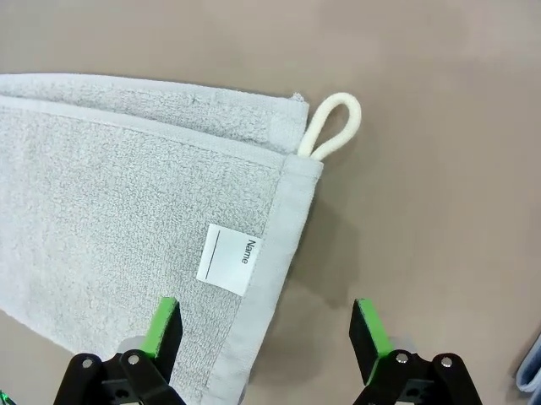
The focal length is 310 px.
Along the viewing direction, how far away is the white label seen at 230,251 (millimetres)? 153 mm
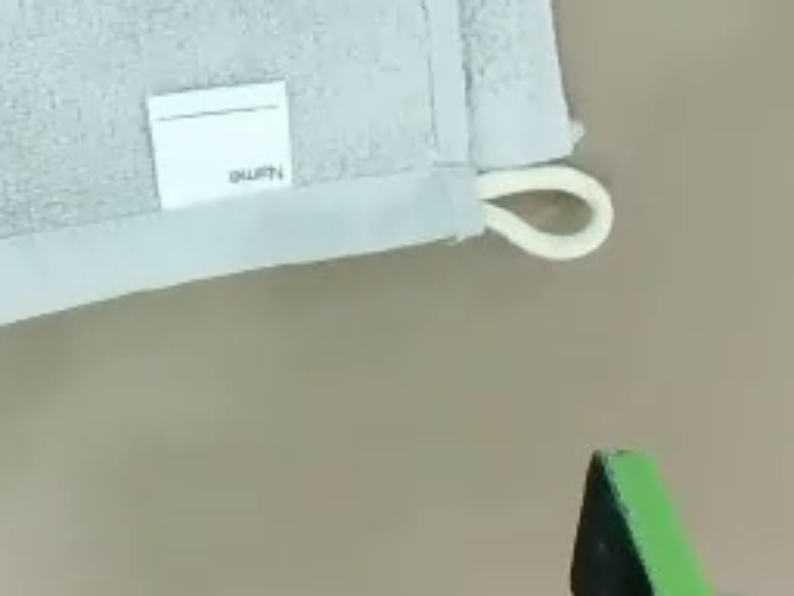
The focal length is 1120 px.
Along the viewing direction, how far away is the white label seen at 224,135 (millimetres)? 258 mm
